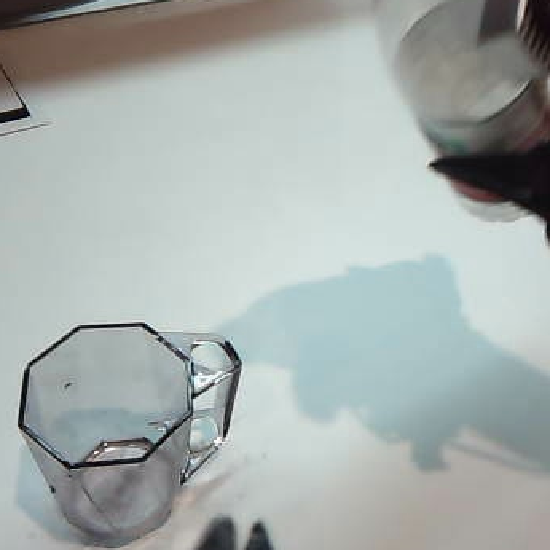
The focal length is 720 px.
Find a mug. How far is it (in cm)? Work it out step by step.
Location: (126, 405)
Edges: (104, 542), (139, 325)
Apparent span = sqrt((139 - 104)^2 + (542 - 325)^2) = 220 px
Real span ≈ 12.1 cm
Distance = focal length * real span / apparent span = 720 * 12.1 / 220 = 39.6 cm
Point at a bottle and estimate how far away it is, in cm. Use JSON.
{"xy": [474, 107], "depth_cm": 29.3}
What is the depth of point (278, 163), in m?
0.628
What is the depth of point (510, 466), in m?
0.457
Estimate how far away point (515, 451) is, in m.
0.465
